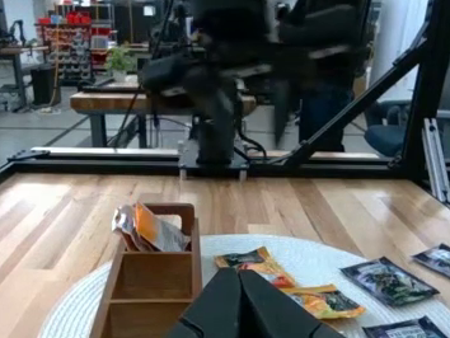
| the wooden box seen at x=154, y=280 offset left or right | Left 2 in. |
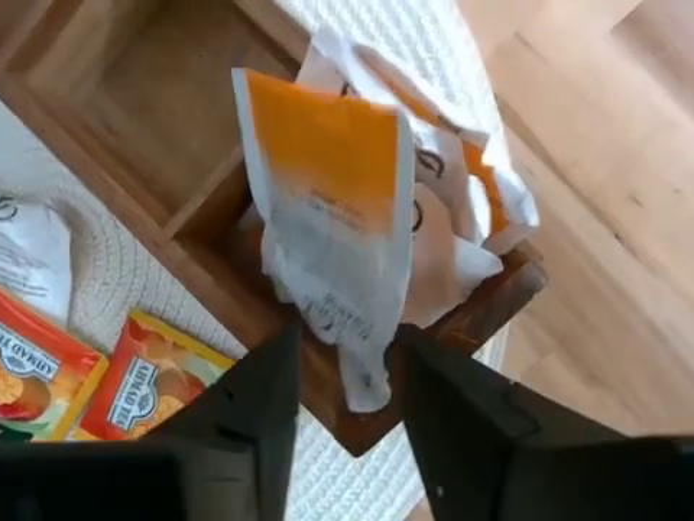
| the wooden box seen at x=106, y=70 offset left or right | Left 3 in. |
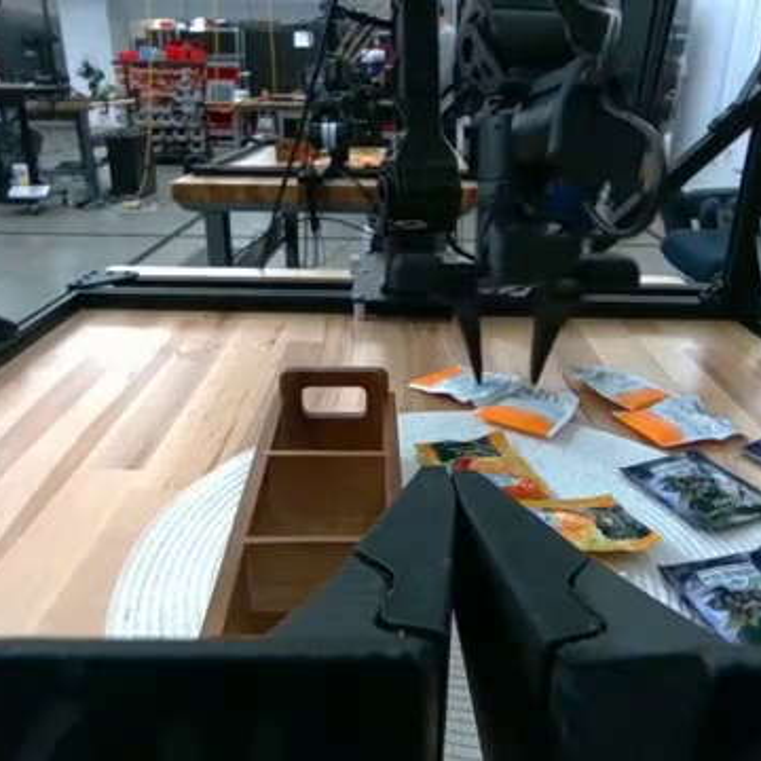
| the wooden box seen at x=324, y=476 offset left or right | Left 2 in. |
